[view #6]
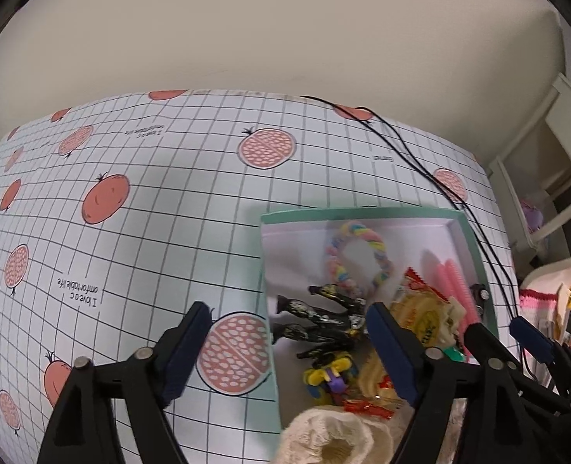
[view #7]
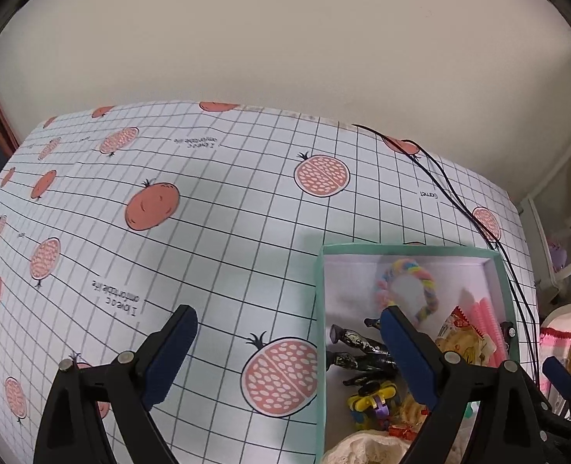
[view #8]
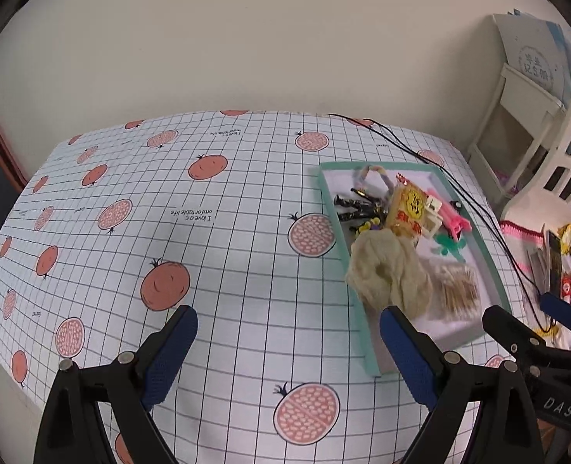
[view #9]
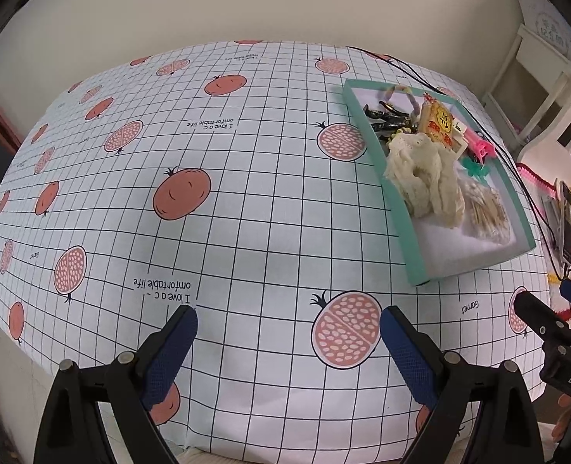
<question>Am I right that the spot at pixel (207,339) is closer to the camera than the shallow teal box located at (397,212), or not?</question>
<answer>yes</answer>
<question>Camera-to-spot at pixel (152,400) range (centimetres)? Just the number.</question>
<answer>5.9</answer>
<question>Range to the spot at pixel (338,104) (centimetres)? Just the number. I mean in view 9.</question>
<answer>30.7</answer>
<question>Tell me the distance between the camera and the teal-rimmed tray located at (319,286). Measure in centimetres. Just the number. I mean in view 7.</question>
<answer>17.7</answer>
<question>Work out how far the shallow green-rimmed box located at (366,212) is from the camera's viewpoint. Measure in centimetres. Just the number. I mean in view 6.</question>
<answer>20.5</answer>
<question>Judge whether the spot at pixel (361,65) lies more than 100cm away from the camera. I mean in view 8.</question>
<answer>no</answer>
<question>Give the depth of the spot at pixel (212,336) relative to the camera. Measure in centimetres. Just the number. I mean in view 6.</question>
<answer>16.8</answer>
